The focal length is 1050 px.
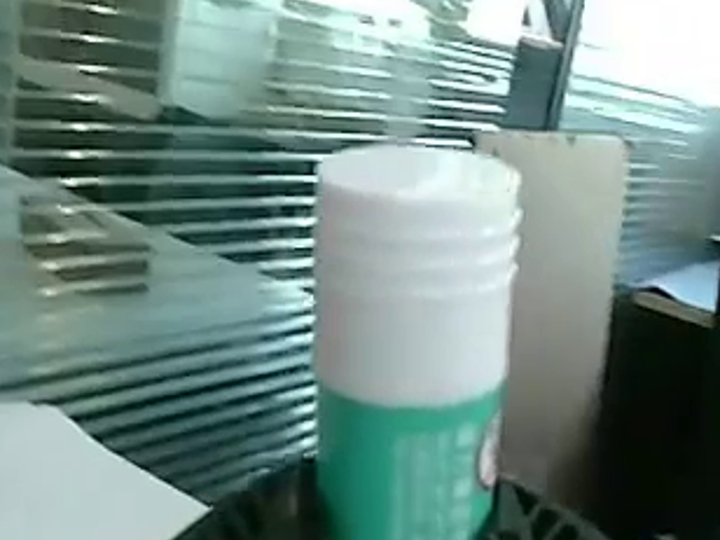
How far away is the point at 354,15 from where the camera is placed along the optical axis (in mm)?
1107

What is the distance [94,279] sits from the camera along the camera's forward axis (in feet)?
3.09

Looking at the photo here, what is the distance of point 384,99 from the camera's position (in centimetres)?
117.3

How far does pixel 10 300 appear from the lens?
887mm

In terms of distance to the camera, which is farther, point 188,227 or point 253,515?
point 188,227

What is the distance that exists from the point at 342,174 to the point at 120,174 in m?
0.85

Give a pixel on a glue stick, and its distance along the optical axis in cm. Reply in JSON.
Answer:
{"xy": [407, 482], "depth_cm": 11.9}

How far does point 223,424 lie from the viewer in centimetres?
109.0

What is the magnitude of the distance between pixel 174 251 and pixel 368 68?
0.995ft

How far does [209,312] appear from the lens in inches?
41.39

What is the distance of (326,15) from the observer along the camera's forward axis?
1.08 meters

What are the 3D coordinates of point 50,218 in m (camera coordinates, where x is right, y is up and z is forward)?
(-0.252, 0.041, 0.896)

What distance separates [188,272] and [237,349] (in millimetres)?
110

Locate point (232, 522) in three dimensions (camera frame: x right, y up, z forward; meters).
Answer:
(-0.014, -0.027, 0.114)

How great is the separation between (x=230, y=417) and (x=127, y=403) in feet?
0.45

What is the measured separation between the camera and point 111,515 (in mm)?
714

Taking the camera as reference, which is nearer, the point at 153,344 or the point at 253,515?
the point at 253,515
